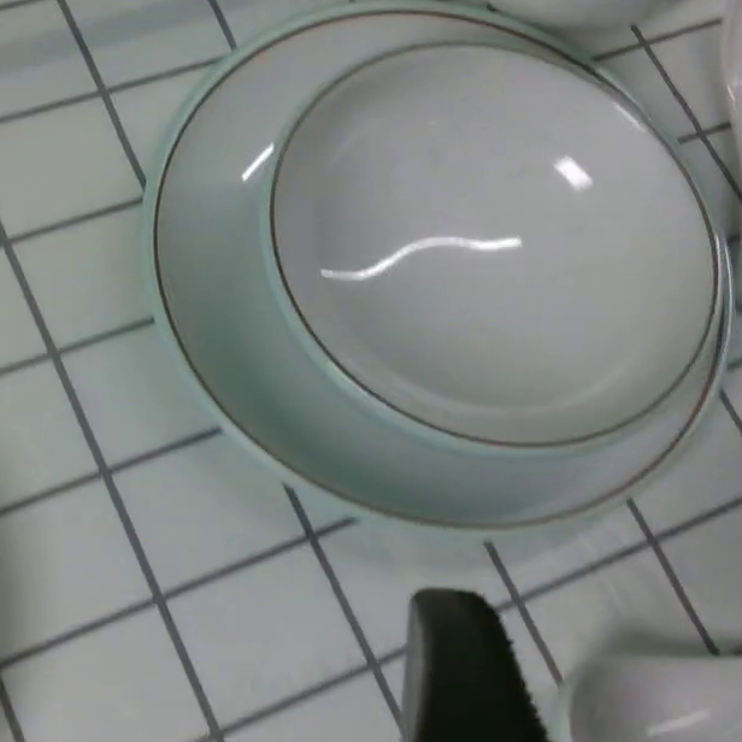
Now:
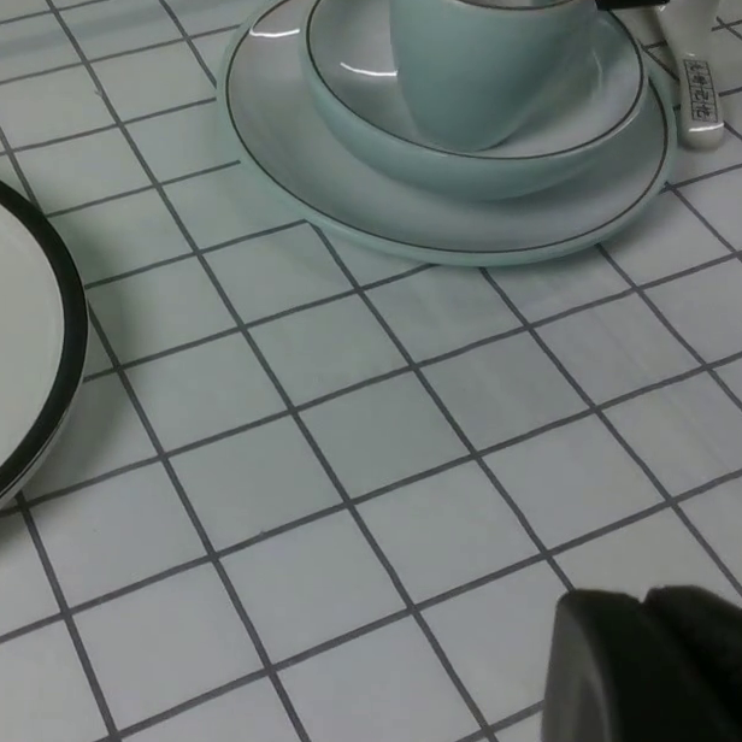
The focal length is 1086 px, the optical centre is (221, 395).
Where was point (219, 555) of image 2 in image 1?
out of view
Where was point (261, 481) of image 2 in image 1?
out of view
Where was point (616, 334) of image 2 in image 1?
[619, 607]
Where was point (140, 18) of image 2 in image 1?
[38, 52]
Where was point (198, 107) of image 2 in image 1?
[112, 217]
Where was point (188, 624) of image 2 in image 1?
out of view
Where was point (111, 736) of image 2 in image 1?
out of view
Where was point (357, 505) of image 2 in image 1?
out of view
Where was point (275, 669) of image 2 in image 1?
out of view
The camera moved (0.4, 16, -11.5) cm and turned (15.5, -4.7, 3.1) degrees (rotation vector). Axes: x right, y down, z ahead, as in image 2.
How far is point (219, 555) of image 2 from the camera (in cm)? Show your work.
Same point in image 1: out of view, so can't triangulate
Estimated depth ≈ 33.5 cm
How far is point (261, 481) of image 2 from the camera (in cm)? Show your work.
Same point in image 1: out of view, so can't triangulate
Estimated depth ≈ 35.1 cm
